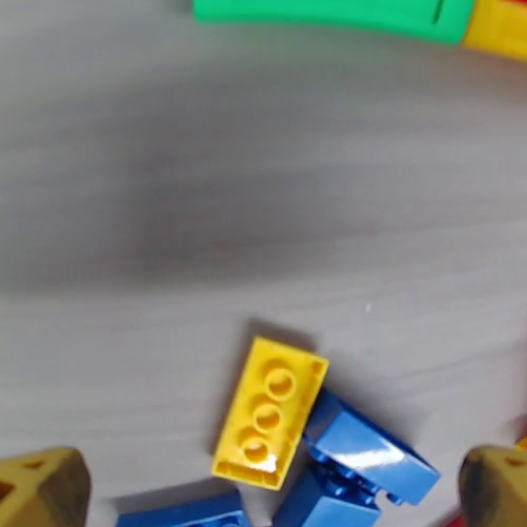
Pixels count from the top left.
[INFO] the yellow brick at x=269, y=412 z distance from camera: 18.1 centimetres.
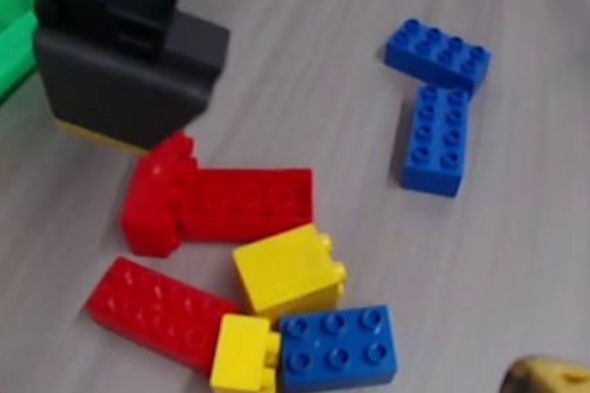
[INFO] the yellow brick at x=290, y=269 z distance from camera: 24.0 centimetres.
